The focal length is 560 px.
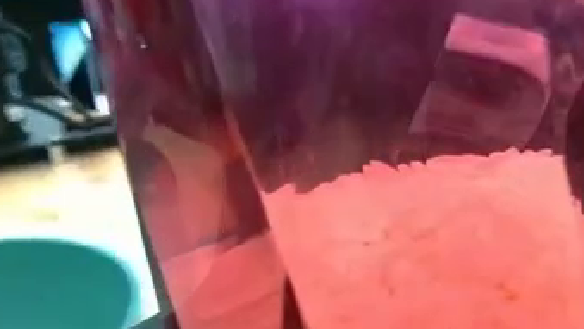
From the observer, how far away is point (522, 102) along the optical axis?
2.01 inches

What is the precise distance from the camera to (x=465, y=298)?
0.056 metres

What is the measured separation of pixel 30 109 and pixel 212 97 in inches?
27.07

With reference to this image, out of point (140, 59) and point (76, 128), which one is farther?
point (76, 128)

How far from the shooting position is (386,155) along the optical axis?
0.055 meters

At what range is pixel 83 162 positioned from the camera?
60.1 centimetres

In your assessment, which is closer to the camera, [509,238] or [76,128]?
[509,238]

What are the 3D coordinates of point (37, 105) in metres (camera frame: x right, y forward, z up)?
(-0.276, 0.673, 0.063)

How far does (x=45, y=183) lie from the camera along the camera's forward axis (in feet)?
1.819

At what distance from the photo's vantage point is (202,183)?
0.196ft

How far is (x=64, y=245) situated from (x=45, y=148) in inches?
14.91

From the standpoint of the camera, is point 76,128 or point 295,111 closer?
point 295,111

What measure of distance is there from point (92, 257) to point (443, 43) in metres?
0.223

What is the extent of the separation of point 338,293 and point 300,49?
0.025 meters

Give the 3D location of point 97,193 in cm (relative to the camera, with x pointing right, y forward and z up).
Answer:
(-16.6, 51.8, -2.7)

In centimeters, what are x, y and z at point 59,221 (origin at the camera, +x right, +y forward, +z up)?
(-17.8, 46.7, -4.5)

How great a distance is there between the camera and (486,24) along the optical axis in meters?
0.050

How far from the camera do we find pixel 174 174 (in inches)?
2.38

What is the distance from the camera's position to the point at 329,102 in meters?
0.055

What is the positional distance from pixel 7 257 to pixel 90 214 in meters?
0.217

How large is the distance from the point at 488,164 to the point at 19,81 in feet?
2.151
